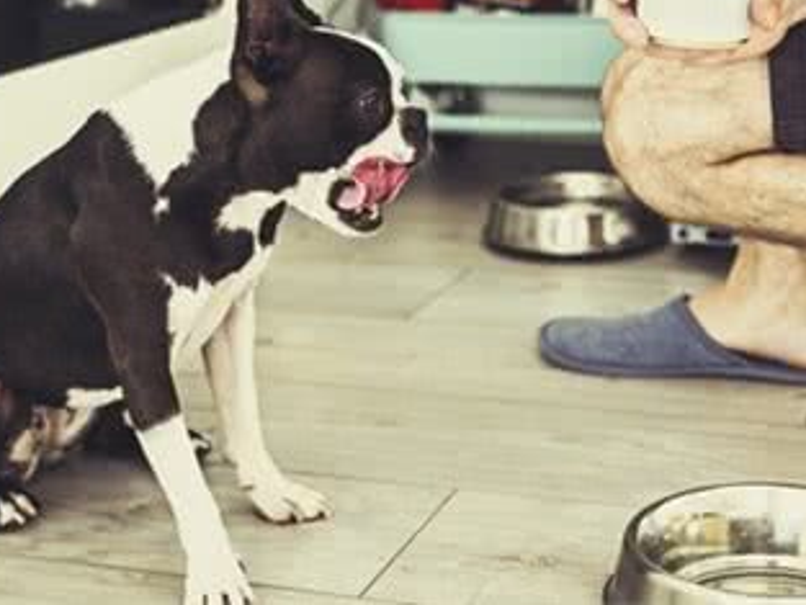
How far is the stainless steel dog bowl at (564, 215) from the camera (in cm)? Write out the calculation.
Edge pixels: (483, 226), (666, 226)
Real size ≈ 25.9 cm
Size in pixels = 666 − 483 = 183 px
Focal length ≈ 1740 px
Distance = focal length × real size ÷ size in pixels = 1740 × 25.9 ÷ 183 = 246.3 cm
